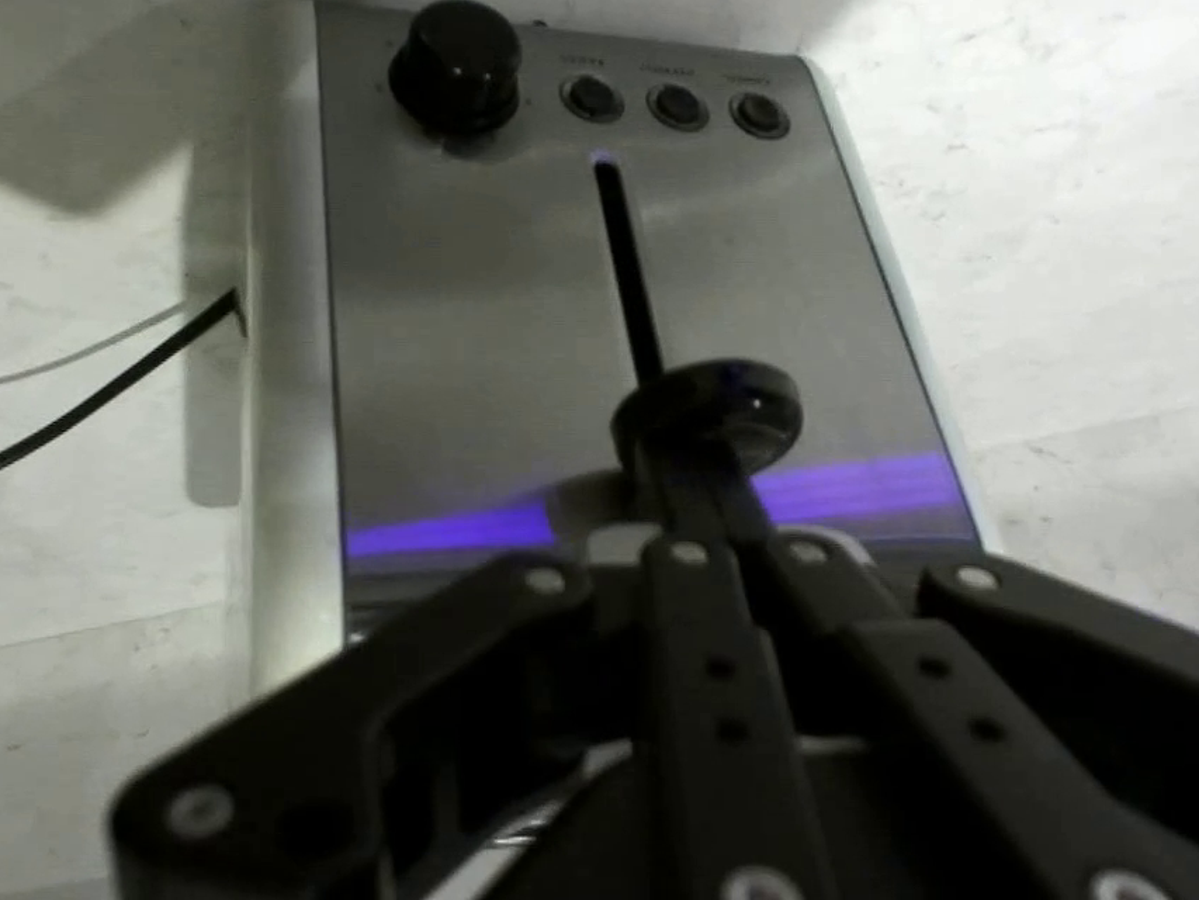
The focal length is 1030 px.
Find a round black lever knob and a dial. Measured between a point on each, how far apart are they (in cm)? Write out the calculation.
Round black lever knob: pixel (765, 404), depth ≈ 16.1 cm
Dial: pixel (458, 62), depth ≈ 21.7 cm
Gap across the image ≈ 8.7 cm
Depth gap = 21.7 − 16.1 = 5.6 cm
Total distance = √(gap across the image² + depth gap²) = √(8.7² + 5.6²) = 10.3 cm
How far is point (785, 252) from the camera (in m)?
0.234
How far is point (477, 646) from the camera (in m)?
0.108
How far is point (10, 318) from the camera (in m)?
0.367
